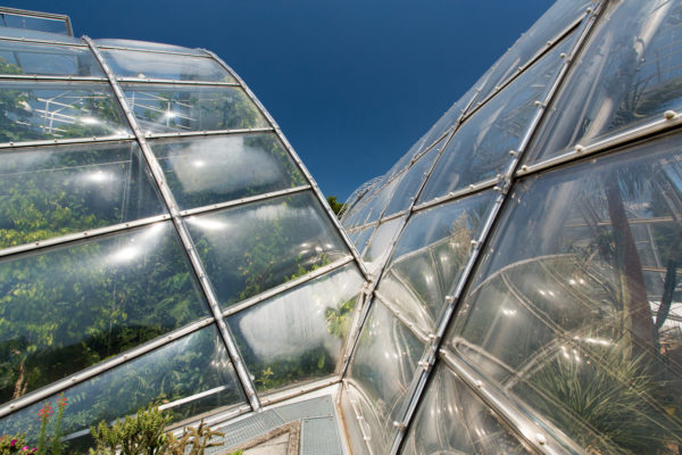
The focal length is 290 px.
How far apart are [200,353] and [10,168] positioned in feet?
11.6

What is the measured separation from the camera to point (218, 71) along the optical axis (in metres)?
7.27

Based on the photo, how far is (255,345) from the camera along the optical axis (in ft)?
13.0

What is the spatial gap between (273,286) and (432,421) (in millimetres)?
2803

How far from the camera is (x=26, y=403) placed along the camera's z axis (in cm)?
290

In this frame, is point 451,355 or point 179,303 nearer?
point 451,355

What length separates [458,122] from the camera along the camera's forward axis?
5.57 m

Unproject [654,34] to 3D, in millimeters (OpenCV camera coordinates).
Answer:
(2298, -1414, 2129)

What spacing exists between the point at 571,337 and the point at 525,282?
0.44m

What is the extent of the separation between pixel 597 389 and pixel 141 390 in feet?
13.7

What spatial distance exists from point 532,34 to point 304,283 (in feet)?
18.3

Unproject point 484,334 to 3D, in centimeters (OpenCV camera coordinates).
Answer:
(107, 80, 216)

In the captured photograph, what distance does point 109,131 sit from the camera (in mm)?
4824

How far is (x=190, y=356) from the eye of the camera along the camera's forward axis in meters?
3.62

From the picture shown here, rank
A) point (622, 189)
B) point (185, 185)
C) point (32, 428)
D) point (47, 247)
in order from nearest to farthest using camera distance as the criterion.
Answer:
point (622, 189)
point (32, 428)
point (47, 247)
point (185, 185)

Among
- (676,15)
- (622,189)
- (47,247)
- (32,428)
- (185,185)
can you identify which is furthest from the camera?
(185,185)

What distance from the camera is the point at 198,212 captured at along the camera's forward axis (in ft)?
14.7

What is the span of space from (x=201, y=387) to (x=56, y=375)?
4.78 ft

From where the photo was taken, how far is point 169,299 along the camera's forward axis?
3.80 metres

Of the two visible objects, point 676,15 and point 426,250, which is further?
point 426,250

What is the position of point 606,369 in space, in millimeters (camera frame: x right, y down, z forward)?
(1364, 727, 1491)

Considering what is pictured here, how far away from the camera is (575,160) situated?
2.07 metres

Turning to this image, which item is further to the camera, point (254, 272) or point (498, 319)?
point (254, 272)
